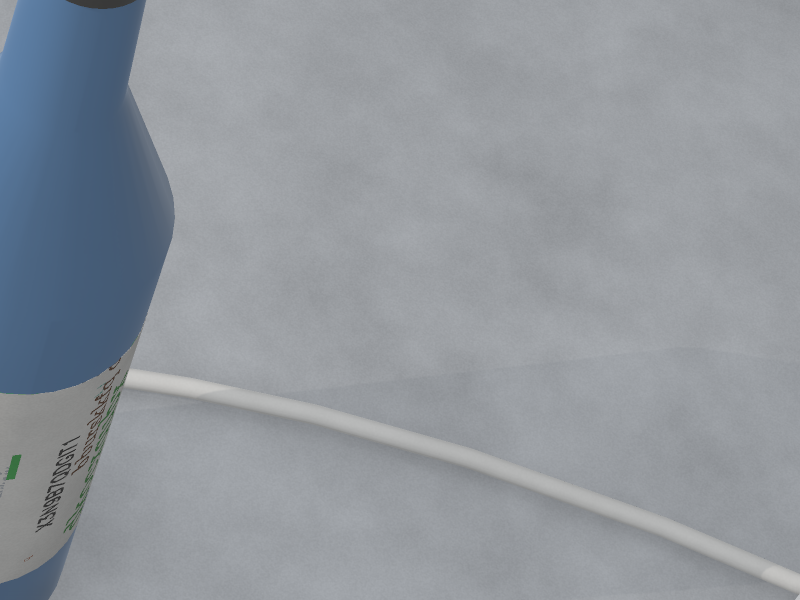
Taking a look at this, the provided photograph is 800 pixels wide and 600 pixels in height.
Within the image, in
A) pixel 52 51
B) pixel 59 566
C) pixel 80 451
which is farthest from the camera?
pixel 59 566

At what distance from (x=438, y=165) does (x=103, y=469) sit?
185mm

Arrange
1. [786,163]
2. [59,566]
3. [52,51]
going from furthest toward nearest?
[786,163], [59,566], [52,51]

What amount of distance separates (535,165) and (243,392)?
161 mm

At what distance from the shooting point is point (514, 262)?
100.4cm

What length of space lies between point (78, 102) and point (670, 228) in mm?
394

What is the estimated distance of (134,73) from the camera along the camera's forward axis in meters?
1.01

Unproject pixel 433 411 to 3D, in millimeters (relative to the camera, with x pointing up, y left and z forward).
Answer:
(-38, -11, 960)

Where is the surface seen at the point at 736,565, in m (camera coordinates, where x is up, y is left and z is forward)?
(-0.090, -0.114, 0.952)

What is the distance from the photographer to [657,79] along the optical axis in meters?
1.07

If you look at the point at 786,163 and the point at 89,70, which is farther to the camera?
the point at 786,163

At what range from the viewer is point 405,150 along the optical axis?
1.02 metres

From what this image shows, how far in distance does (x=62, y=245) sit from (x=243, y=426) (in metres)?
0.24

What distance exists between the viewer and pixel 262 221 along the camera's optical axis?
986 millimetres

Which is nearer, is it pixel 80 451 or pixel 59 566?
pixel 80 451

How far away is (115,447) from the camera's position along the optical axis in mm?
920

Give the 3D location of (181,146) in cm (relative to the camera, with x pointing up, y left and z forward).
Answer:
(5.4, 7.7, 99.5)

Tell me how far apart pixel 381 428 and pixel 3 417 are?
0.698 feet

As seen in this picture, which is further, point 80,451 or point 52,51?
point 80,451

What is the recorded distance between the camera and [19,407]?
75.2 centimetres

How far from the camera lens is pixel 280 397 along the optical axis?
94.0 cm

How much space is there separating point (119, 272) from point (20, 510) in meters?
0.11

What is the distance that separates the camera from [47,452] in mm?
778
